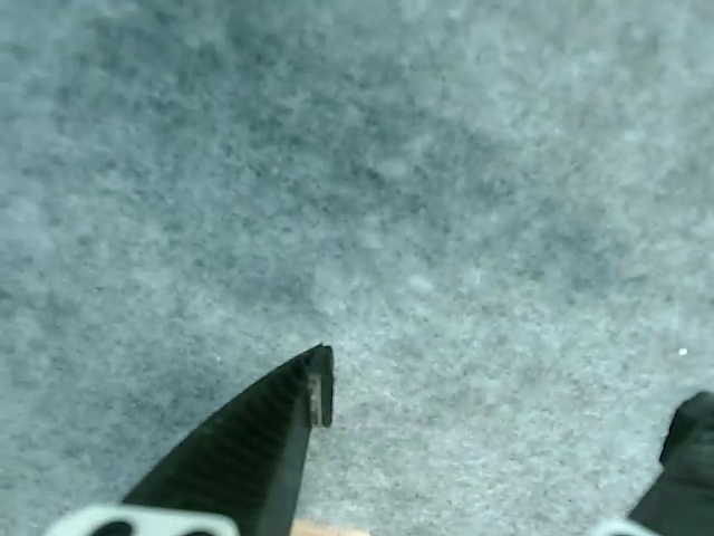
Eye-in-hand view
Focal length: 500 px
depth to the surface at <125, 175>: 0.11 m
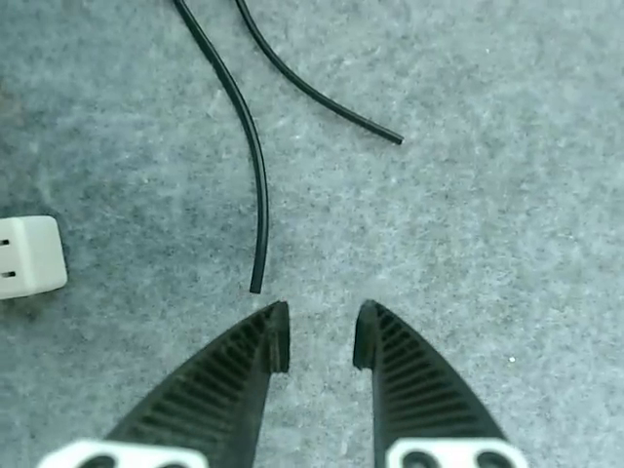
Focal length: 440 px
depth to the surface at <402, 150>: 0.17 m
